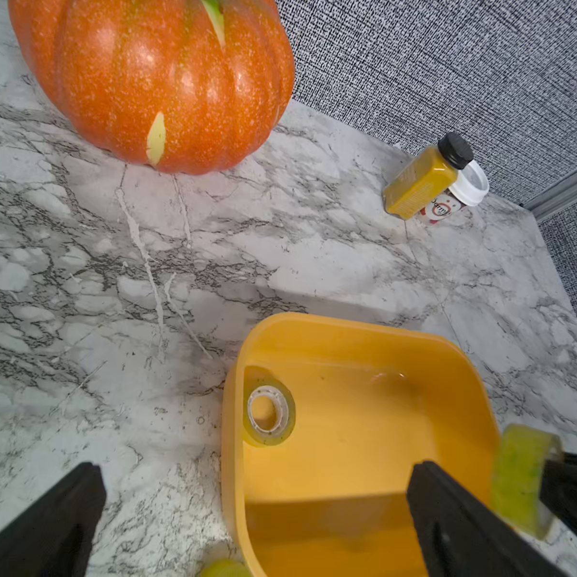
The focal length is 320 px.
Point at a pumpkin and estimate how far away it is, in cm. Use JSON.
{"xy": [168, 79], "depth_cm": 21.7}
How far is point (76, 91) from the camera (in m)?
0.217
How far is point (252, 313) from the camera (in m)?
0.291
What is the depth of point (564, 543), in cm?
33.5
